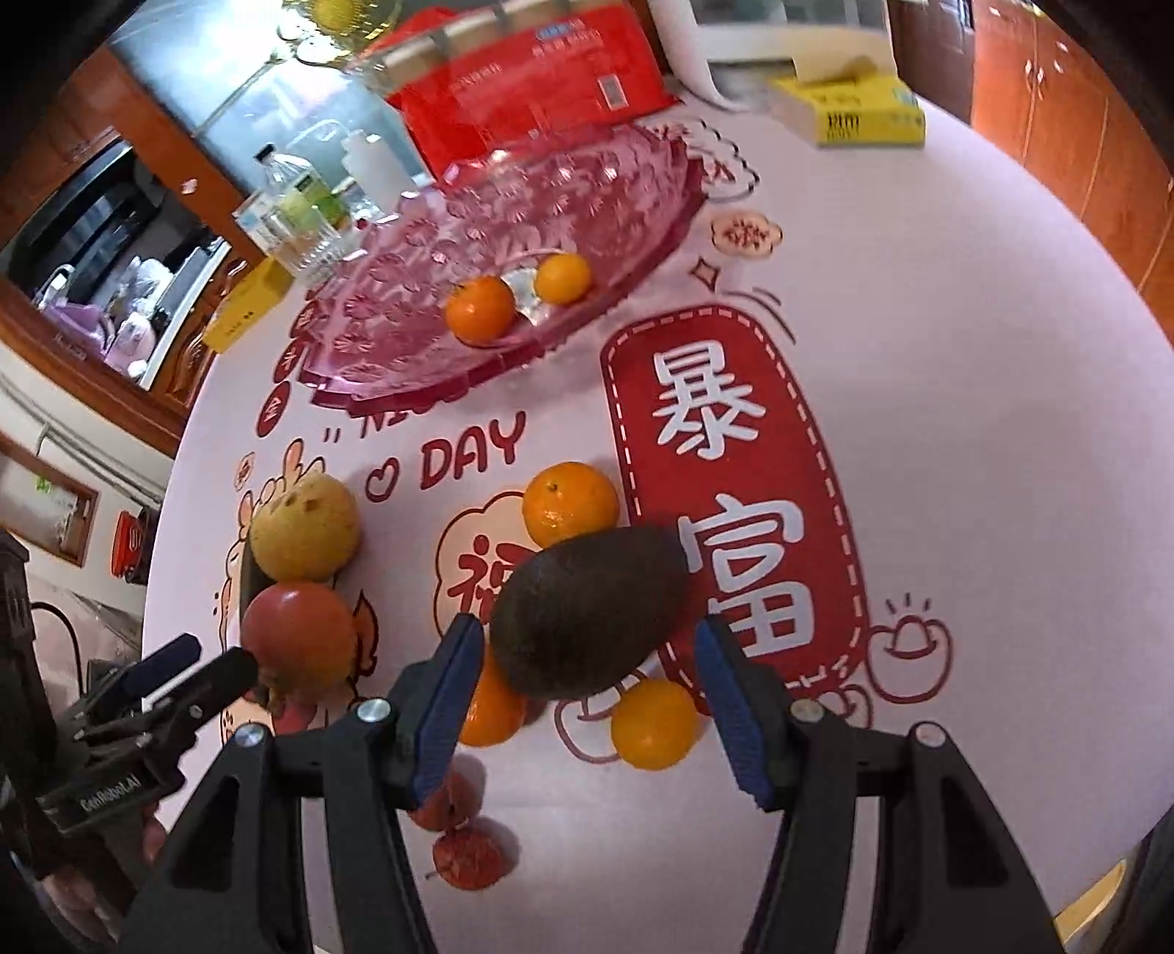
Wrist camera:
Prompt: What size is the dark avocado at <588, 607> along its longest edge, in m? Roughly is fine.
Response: about 0.08 meters

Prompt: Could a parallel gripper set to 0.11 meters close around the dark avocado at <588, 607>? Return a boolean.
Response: true

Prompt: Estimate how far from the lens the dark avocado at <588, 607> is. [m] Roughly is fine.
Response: about 0.14 meters

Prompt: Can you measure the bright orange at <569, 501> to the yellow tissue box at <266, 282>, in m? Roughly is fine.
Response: about 0.60 meters

